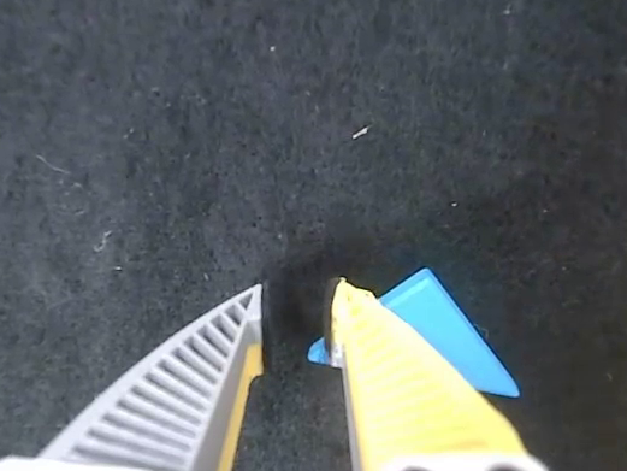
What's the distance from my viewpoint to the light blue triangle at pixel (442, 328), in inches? 5.0
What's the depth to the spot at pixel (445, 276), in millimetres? 131
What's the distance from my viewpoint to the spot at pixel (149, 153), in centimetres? 12.5
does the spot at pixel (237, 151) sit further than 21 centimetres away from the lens no
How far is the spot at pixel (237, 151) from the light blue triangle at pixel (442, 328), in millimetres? 62
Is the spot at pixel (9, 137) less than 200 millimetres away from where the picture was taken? yes
